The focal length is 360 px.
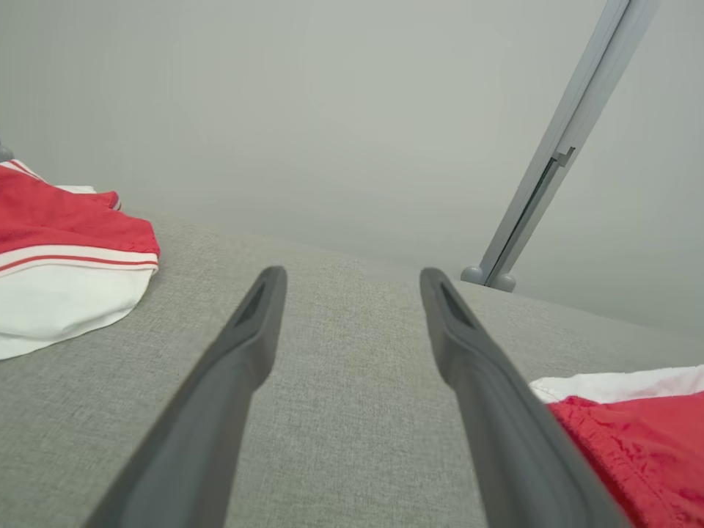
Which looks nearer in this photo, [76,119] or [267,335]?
[267,335]

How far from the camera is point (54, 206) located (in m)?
0.270

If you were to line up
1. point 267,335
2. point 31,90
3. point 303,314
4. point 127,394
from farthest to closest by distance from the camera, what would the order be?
point 31,90 → point 303,314 → point 127,394 → point 267,335

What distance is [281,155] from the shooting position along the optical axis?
644mm

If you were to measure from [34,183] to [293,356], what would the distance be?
0.777ft

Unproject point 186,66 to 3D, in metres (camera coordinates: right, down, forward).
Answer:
(-0.274, -0.327, 0.584)

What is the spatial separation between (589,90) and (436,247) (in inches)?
14.24

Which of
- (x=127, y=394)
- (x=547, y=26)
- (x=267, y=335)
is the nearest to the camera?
(x=267, y=335)

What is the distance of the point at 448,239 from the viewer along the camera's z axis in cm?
69.2

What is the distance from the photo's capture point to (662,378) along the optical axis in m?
0.287

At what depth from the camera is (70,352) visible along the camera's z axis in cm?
22.7

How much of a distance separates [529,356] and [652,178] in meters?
0.512

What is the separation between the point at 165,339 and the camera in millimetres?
249

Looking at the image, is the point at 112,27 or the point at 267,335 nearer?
the point at 267,335

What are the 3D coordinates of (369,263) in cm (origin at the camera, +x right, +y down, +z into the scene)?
(1.9, -0.1, 39.0)

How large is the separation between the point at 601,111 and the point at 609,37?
10.7cm

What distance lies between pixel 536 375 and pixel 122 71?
753 mm

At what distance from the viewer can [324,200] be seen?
68.0 centimetres

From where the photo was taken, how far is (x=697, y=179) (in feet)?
1.885

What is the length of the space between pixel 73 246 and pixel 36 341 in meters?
0.072

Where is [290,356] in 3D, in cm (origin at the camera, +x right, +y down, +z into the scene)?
(-4.3, 6.5, 25.9)

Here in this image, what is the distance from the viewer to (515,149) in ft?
1.941

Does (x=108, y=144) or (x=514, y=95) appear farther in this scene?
(x=108, y=144)
